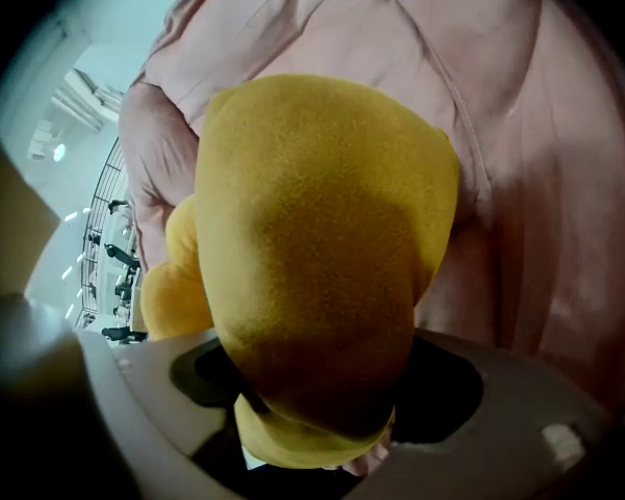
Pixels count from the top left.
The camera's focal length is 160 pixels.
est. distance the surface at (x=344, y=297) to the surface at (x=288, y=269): 1.1 inches
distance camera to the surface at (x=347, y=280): 2.6 inches
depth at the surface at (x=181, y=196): 8.6 inches
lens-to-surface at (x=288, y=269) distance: 2.6 inches
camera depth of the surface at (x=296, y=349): 2.7 inches
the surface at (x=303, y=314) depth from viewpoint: 2.6 inches
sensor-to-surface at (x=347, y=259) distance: 2.6 inches
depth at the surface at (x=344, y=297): 2.6 inches
